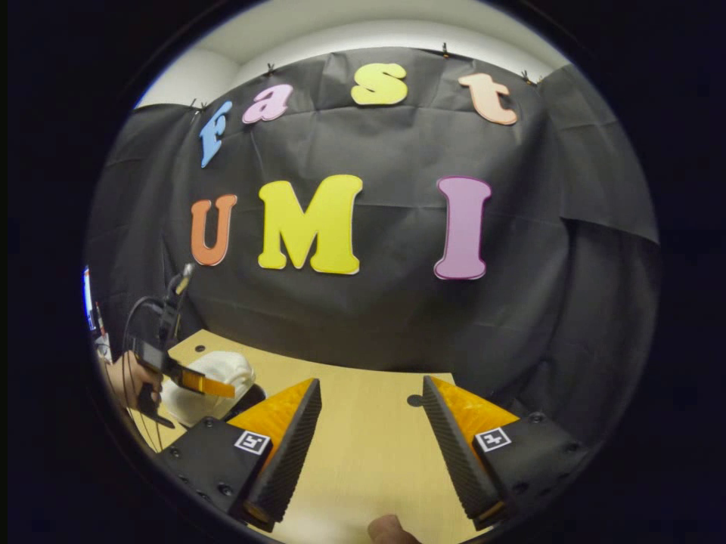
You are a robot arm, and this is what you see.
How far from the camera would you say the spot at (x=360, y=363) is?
About 796 millimeters
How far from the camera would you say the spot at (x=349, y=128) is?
About 667 millimeters
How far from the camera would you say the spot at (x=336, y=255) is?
About 729 millimeters
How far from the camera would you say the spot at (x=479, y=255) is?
About 666 millimeters
